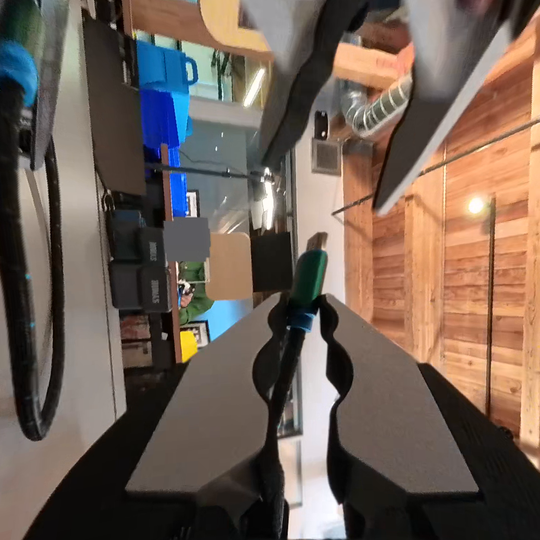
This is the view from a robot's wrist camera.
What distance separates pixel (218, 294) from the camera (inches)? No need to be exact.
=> 72 in
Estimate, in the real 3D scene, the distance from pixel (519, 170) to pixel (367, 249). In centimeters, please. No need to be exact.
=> 203 cm
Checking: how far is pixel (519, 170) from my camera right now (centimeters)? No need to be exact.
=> 268 cm
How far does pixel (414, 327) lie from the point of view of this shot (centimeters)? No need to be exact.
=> 324 cm
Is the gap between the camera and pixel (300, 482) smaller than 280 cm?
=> no
